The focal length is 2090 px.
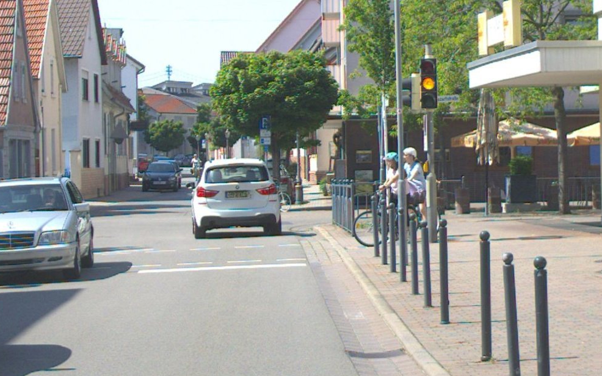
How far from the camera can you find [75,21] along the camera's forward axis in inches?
3007

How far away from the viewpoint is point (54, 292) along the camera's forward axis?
2717cm

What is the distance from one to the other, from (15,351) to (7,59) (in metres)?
49.6

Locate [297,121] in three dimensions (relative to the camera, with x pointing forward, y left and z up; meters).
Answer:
(64.92, 0.10, 2.04)

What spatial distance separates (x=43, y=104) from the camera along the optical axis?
2727 inches

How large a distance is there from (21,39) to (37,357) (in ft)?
166

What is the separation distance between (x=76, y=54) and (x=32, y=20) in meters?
9.89

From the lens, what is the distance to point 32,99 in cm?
6689

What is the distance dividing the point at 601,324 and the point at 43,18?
51.5 m

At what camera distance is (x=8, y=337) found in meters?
19.1

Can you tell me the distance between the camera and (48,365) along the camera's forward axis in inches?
659

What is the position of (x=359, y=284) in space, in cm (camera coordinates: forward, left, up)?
(2701, -76, -123)

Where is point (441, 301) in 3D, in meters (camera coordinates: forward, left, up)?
(22.83, -1.54, -1.23)

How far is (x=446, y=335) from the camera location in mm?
19282

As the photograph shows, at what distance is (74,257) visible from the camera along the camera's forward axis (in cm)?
2918

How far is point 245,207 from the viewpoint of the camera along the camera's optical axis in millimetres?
42080

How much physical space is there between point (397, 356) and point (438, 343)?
2.04ft
